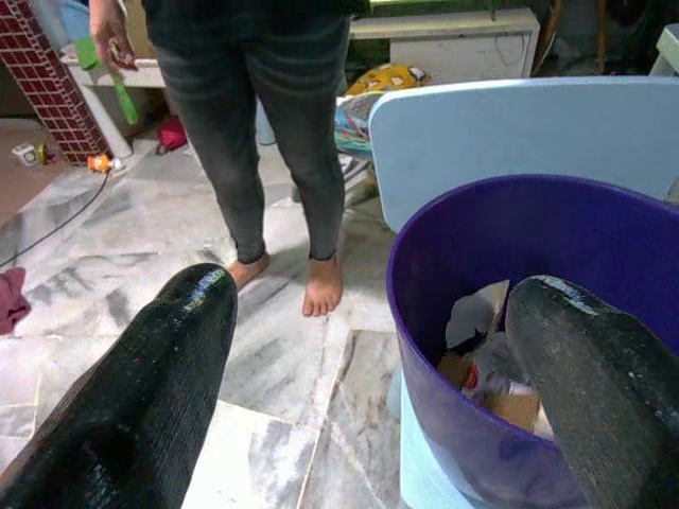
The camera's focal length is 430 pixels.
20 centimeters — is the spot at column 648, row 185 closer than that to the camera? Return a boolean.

False

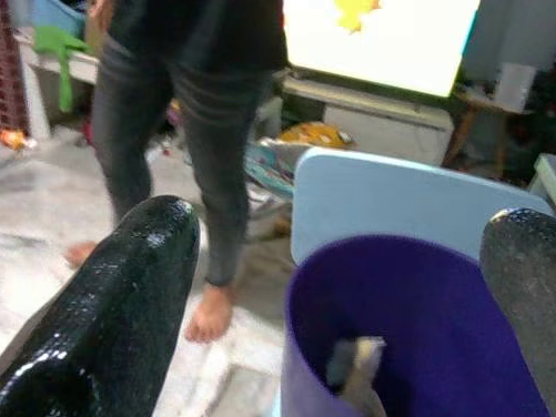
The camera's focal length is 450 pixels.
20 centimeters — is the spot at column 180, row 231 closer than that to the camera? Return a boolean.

True

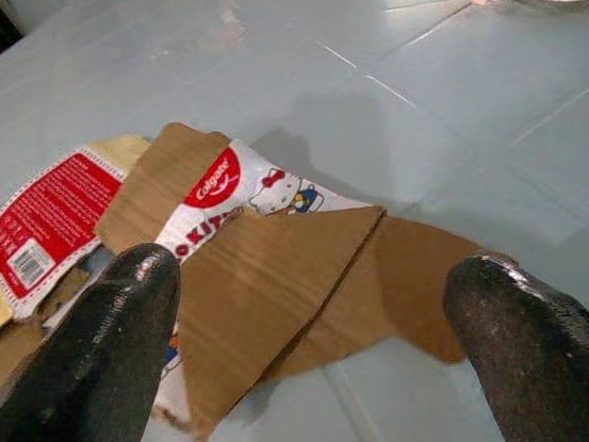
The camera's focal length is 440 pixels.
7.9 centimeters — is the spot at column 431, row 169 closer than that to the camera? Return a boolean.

False

